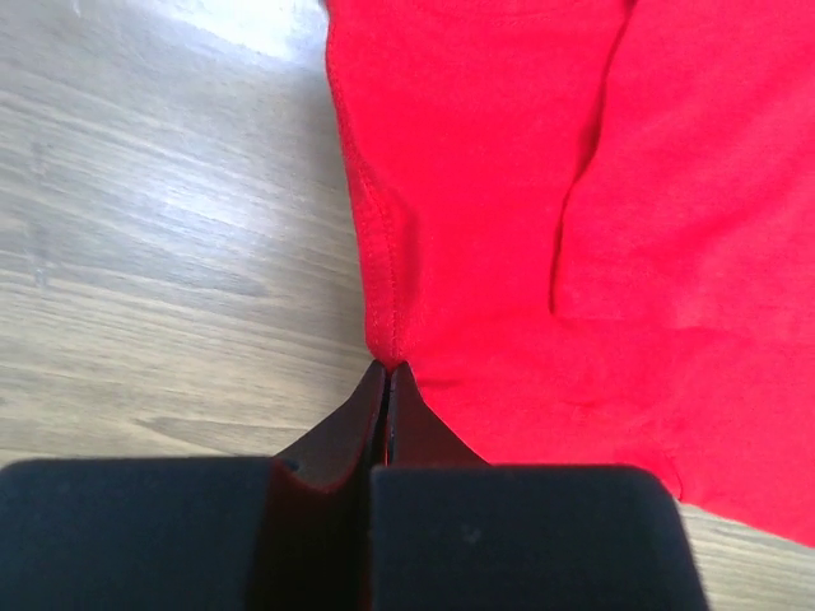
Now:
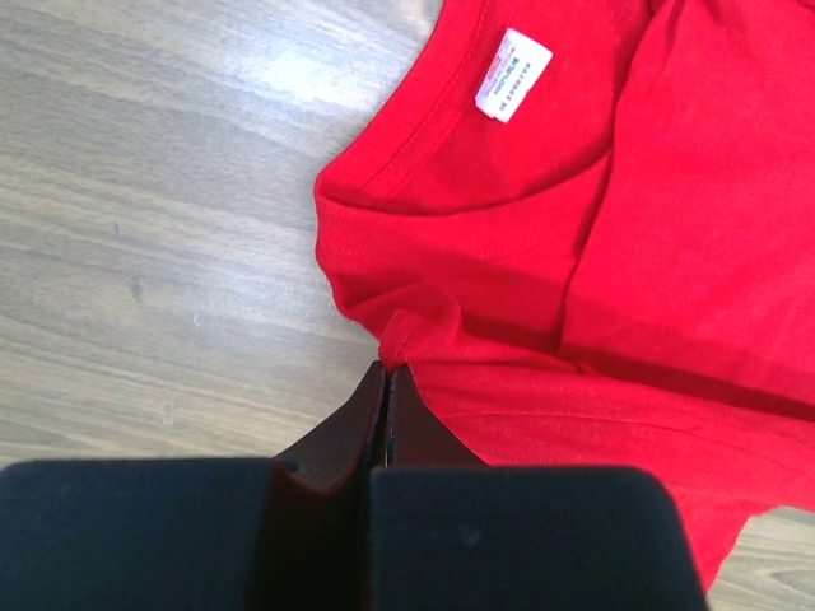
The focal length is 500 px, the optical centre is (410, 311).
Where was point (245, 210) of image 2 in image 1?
out of view
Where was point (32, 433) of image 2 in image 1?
out of view
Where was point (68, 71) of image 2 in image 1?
out of view
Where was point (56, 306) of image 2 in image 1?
out of view
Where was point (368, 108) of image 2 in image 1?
out of view
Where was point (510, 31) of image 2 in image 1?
out of view
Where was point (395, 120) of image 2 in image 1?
out of view
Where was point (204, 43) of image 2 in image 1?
out of view
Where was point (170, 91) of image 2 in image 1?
out of view
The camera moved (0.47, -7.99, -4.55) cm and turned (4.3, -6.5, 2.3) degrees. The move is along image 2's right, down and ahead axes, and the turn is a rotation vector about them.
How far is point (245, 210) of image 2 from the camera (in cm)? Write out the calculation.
Same point in image 1: out of view, so can't triangulate
Estimated depth ≈ 19.5 cm
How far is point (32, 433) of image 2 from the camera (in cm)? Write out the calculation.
Same point in image 1: out of view, so can't triangulate
Estimated depth ≈ 22.4 cm
